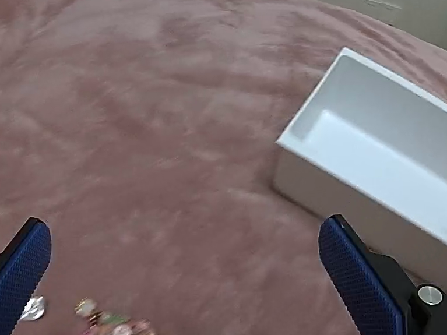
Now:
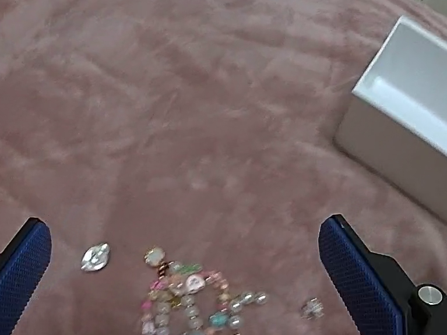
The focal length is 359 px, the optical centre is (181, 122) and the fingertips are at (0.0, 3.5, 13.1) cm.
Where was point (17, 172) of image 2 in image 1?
out of view
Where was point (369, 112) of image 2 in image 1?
[297, 161]
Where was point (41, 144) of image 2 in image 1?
out of view
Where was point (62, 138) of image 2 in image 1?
[2, 196]
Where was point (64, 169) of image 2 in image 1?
[5, 227]
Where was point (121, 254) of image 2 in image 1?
[56, 306]
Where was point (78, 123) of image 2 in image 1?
[17, 181]
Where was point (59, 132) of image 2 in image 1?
out of view
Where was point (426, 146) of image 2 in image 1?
[358, 194]
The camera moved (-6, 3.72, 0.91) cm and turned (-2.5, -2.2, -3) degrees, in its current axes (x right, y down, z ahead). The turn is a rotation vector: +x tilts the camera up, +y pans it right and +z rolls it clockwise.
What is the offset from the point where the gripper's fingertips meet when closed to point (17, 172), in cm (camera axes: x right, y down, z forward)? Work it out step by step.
Same point in image 1: out of view, so can't triangulate
Depth by eye ≈ 30.1 cm
Right of the camera ≈ -14.9 cm
Down from the camera ≈ 4.5 cm
Offset = (right, down, depth) − fingertips = (-14.9, 4.5, 30.1) − (0.0, 3.5, 13.1) = (-14.9, 1.0, 17.0) cm
Between the fingers? no
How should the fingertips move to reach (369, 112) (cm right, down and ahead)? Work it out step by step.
Same point in image 1: (297, 161)
Lens distortion: too large to triangulate
Depth by eye ≈ 30.8 cm
Right of the camera ≈ 17.9 cm
Down from the camera ≈ -1.0 cm
Offset = (right, down, depth) − fingertips = (17.9, -1.0, 30.8) − (0.0, 3.5, 13.1) = (17.9, -4.5, 17.7) cm
Between the fingers? no
